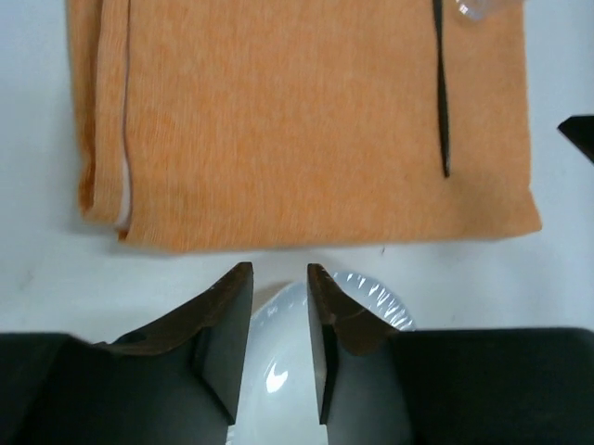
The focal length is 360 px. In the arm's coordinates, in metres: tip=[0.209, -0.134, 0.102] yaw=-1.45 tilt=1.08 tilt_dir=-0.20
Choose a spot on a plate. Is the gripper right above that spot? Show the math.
Plate: at (277, 412)
Going straight down, the gripper lands at: (209, 266)
Error right in the picture ≈ 0.048 m
Error up in the picture ≈ -0.102 m
Picture right, in the arm's axes = (cos(yaw), sin(yaw)) = (cos(-1.45), sin(-1.45)) = (0.121, -0.993)
Picture up, in the arm's axes = (-sin(yaw), cos(yaw)) = (0.993, 0.121)
Move = error right · picture right + error up · picture up = 0.048 · (0.121, -0.993) + (-0.102) · (0.993, 0.121) = (-0.095, -0.060) m
New position = tip + move = (0.209, -0.134) + (-0.095, -0.060) = (0.114, -0.194) m
Distance to move = √((-0.095)² + (-0.060)²) = 0.112 m
Lined up (within 0.02 m)? 0.112 ≥ 0.02, so no
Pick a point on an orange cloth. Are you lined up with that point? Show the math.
Orange cloth: at (266, 122)
Going straight down, the gripper lands at: (209, 266)
Error right in the picture ≈ 0.036 m
Error up in the picture ≈ 0.100 m
Picture right, in the arm's axes = (cos(yaw), sin(yaw)) = (cos(-1.45), sin(-1.45)) = (0.121, -0.993)
Picture up, in the arm's axes = (-sin(yaw), cos(yaw)) = (0.993, 0.121)
Move = error right · picture right + error up · picture up = 0.036 · (0.121, -0.993) + 0.100 · (0.993, 0.121) = (0.104, -0.024) m
New position = tip + move = (0.209, -0.134) + (0.104, -0.024) = (0.313, -0.158) m
Distance to move = √(0.104² + (-0.024)²) = 0.107 m
Lined up (within 0.02 m)? 0.107 ≥ 0.02, so no
